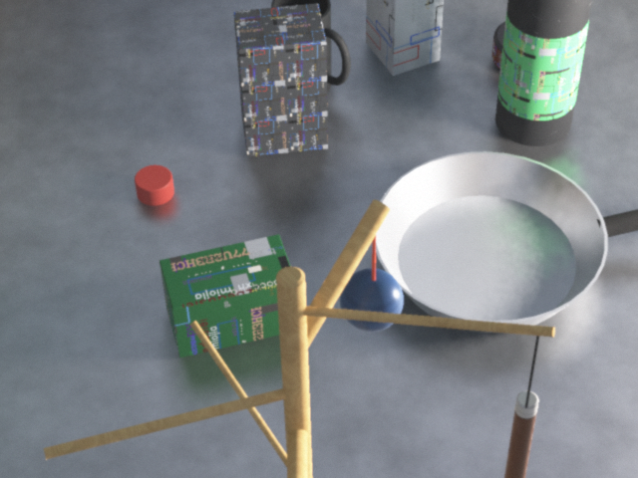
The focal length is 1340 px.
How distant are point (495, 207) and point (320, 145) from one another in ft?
0.703

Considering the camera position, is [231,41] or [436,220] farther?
[231,41]

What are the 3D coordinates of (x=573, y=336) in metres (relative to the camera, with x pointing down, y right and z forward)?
(0.097, 0.254, 1.336)

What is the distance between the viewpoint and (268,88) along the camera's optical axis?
144.8 cm

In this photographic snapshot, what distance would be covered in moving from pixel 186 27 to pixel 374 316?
983 millimetres

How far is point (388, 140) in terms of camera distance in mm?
1533

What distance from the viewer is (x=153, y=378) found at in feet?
4.292

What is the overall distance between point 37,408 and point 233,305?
0.213m

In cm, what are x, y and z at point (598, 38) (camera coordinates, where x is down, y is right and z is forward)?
(-24.8, 34.5, 165.3)

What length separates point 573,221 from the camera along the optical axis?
141.6cm

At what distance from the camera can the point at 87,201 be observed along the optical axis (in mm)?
1475

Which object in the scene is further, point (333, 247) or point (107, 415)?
point (333, 247)

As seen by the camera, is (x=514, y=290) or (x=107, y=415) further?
(x=514, y=290)

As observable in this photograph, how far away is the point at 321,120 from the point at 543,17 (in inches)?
10.67

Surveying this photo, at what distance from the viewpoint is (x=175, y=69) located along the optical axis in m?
1.626

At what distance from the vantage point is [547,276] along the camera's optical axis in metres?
1.385

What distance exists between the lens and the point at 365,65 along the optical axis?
1.625m
